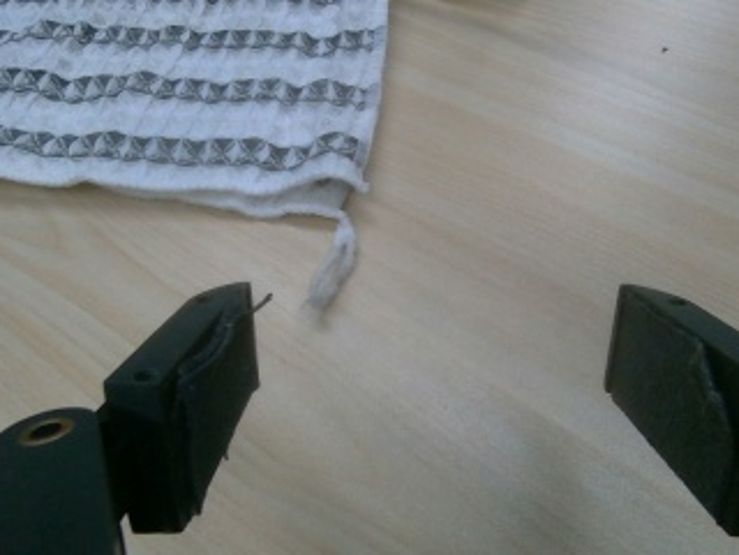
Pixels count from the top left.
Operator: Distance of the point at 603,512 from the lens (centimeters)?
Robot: 11.1 centimeters.
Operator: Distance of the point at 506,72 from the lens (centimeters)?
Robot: 19.7 centimeters.
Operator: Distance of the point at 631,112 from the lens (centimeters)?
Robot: 17.9 centimeters.
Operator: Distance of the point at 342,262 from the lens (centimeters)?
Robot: 15.4 centimeters.
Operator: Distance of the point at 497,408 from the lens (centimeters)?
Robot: 12.7 centimeters.
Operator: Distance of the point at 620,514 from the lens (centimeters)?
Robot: 11.1 centimeters.
